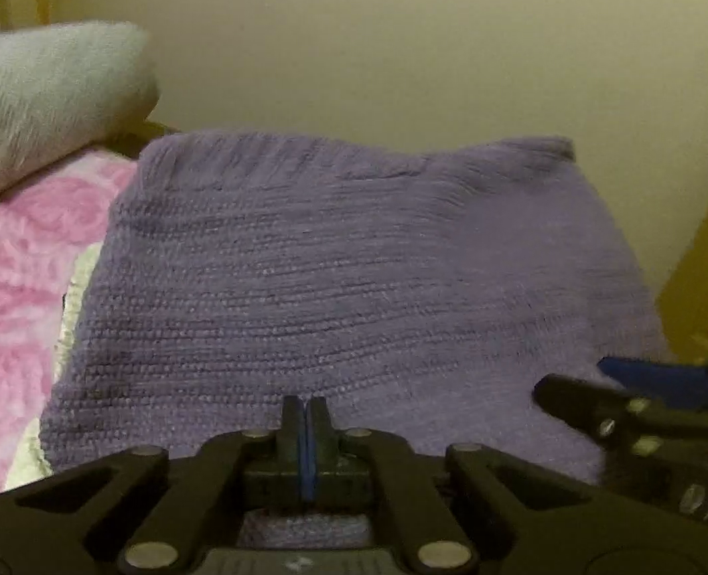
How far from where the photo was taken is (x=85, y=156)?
452 millimetres

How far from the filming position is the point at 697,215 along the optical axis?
1000mm

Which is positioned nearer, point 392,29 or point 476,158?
point 476,158

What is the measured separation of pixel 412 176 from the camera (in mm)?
234

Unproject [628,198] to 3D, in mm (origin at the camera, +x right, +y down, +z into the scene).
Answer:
(671, -217, 1065)

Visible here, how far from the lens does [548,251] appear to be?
228mm

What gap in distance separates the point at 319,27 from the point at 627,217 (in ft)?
2.928

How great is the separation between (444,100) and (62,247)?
39.16 inches

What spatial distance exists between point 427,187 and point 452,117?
1.009 meters

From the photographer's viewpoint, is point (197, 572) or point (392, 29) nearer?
point (197, 572)

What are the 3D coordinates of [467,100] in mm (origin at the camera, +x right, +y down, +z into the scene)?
(275, -443, 1105)

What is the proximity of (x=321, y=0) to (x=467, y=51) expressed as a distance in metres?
0.374

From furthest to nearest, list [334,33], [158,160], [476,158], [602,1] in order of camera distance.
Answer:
[334,33] > [602,1] > [476,158] > [158,160]

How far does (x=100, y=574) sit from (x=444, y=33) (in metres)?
1.180

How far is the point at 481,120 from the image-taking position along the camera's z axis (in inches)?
44.21

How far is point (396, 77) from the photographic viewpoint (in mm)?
1140

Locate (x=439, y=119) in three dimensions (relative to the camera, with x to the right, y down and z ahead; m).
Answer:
(0.215, -0.409, 1.161)

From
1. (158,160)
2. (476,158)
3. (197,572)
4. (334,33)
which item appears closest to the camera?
(197,572)

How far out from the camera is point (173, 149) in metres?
0.193

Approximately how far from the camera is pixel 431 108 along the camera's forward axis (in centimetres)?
115.7

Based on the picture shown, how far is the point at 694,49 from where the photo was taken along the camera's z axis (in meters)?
0.795

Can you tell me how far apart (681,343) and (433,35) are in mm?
967
